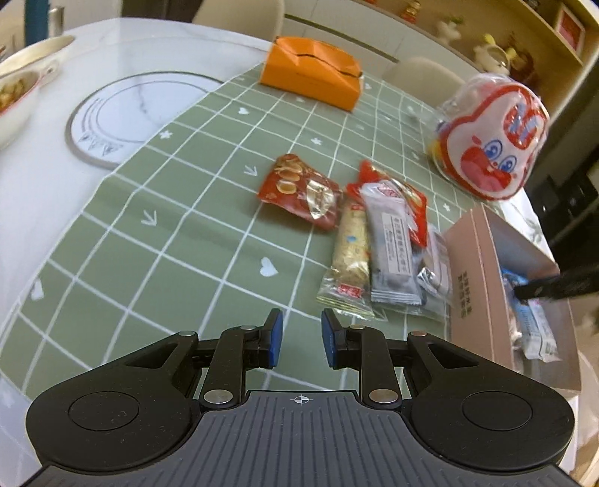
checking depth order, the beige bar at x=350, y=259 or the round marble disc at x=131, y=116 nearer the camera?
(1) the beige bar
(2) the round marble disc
1
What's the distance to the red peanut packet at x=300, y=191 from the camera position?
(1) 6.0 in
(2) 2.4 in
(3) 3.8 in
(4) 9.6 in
4
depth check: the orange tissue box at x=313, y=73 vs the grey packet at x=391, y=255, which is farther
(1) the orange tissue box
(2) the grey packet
1
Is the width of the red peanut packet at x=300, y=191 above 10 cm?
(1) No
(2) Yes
1
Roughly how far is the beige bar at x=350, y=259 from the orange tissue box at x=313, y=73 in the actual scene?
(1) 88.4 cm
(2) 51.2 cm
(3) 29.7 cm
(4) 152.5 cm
3
